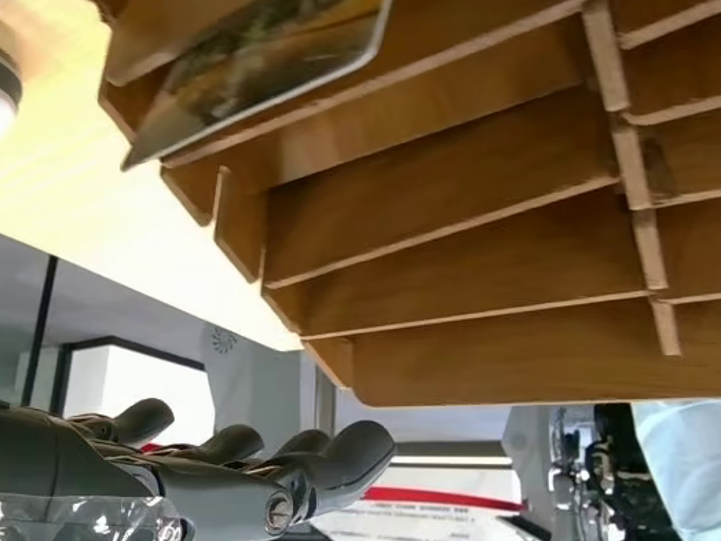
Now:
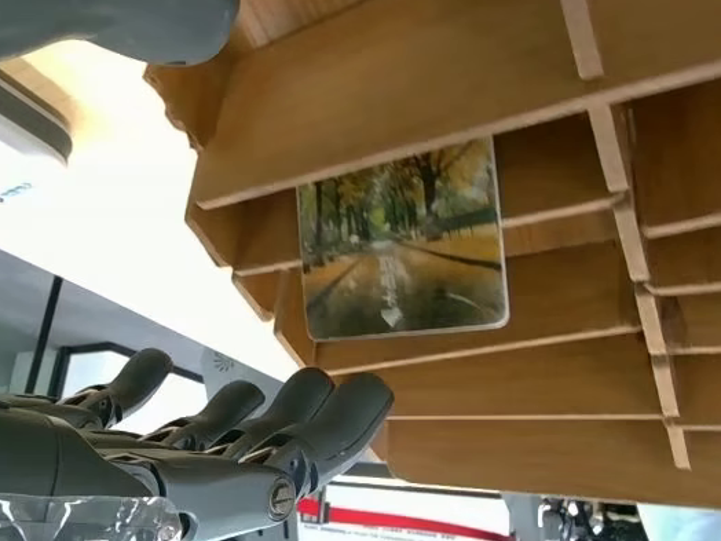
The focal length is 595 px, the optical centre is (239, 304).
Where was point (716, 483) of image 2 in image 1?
[709, 371]
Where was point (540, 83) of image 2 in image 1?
out of view
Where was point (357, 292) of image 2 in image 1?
moved
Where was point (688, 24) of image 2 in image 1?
out of view
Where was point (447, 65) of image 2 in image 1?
out of view
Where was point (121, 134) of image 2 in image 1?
[72, 69]
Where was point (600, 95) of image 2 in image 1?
out of view
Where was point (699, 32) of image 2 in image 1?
out of view
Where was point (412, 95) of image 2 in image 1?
out of view
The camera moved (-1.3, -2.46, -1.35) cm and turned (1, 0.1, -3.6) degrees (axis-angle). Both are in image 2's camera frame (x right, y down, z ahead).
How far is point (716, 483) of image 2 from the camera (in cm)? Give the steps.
Same point in image 1: (709, 371)
Lens distortion: too large to triangulate
Depth ≈ 16.7 cm
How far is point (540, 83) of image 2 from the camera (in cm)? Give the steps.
Same point in image 1: out of view, so can't triangulate
Depth ≈ 10.7 cm
